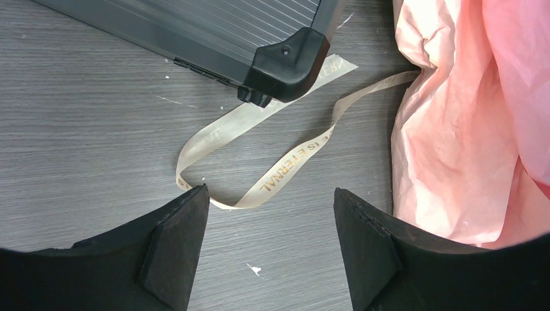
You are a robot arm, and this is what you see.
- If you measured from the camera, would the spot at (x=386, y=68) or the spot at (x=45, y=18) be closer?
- The spot at (x=45, y=18).
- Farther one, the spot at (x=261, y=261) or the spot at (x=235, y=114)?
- The spot at (x=261, y=261).
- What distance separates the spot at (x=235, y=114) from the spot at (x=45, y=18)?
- Roughly 16.7cm.
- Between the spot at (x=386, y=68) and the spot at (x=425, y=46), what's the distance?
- Roughly 5.6cm.
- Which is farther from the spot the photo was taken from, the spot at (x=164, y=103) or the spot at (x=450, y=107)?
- The spot at (x=450, y=107).
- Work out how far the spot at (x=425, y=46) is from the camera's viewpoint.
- Roughly 27.0cm.
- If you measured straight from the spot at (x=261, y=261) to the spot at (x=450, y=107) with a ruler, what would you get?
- Roughly 27.7cm.
